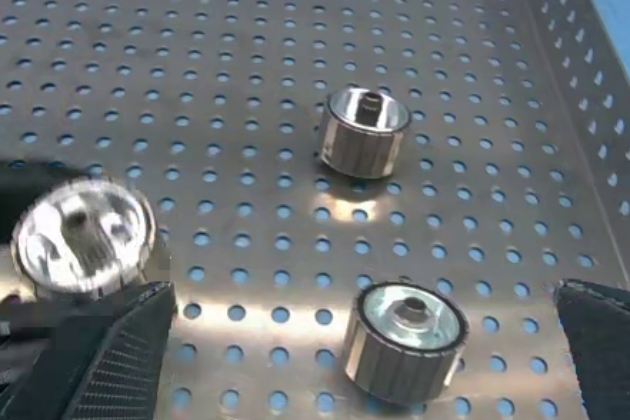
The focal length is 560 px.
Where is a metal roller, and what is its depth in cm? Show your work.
Pixel: (362, 127)
Endpoints: (352, 174), (373, 91)
Size in the image = √((373 − 352)² + (174 − 91)²) = 86 px
Physical size ≈ 3.9 cm
Depth = focal length × physical size / size in the image = 560 × 3.9 / 86 = 25.4 cm
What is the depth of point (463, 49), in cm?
32.3
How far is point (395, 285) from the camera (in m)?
0.199
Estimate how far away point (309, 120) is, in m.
0.275
